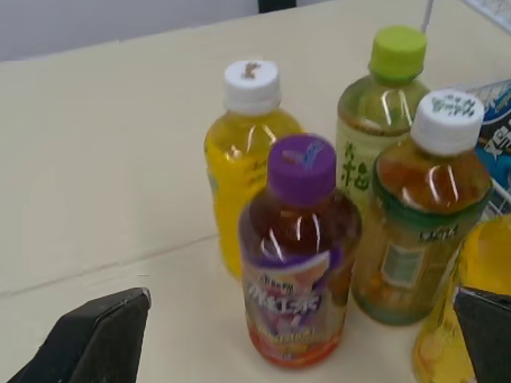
A gripper closing on the purple-capped bottle at pixel [299, 227] needs an opening of about 0.06 meters.
In terms of distance to the camera, between the lime cap at pixel [399, 45] and the purple-capped bottle at pixel [299, 227] the larger belongs to the lime cap.
The width of the white cap at pixel [448, 117] is 0.03 meters.
The real-world width of the lime cap at pixel [399, 45] is close to 0.03 meters.
